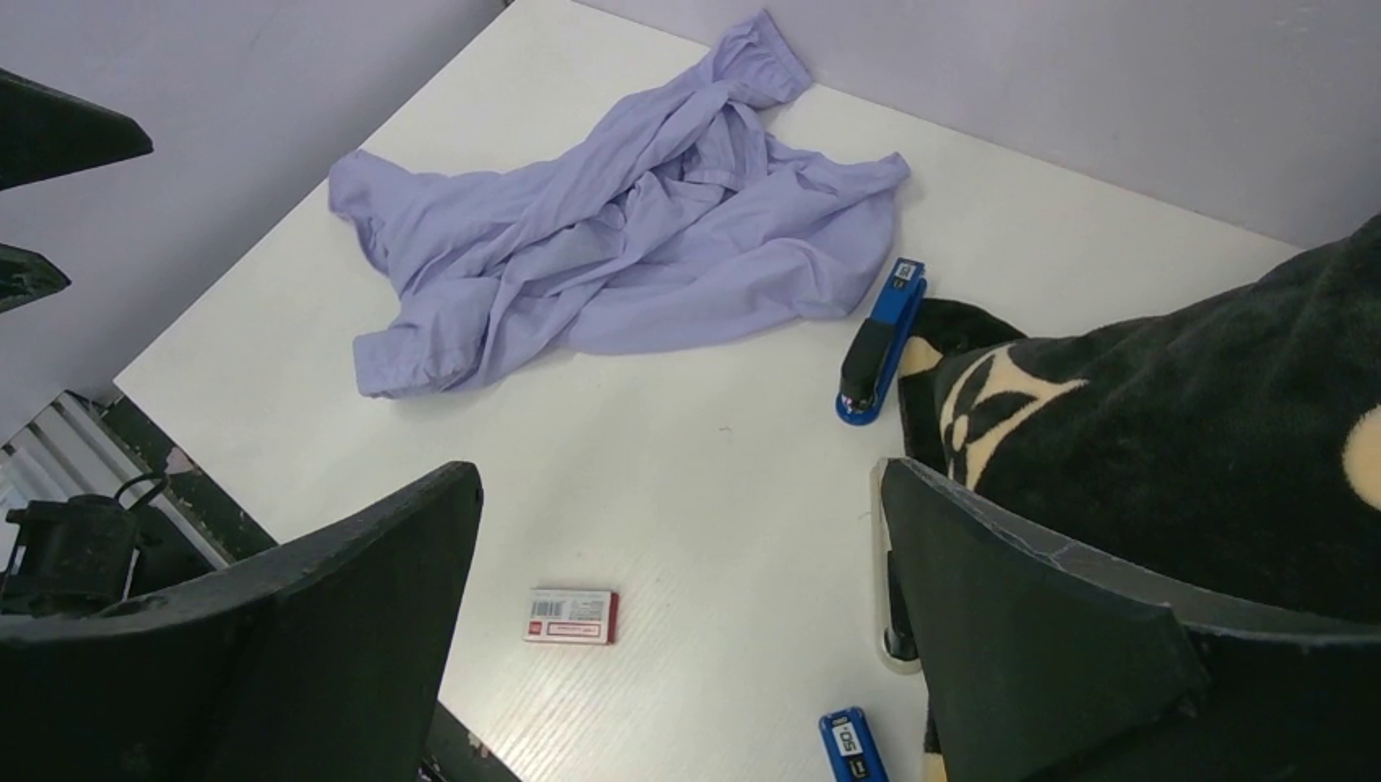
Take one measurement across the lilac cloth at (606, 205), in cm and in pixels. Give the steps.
Actual size ≈ 47.4 cm
Edge pixels: (369, 256), (826, 159)
Size in the image = √((826 - 369)² + (256 - 159)²) = 467 px
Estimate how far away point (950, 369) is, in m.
0.525
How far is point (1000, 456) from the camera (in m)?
0.419
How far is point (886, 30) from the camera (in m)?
0.664
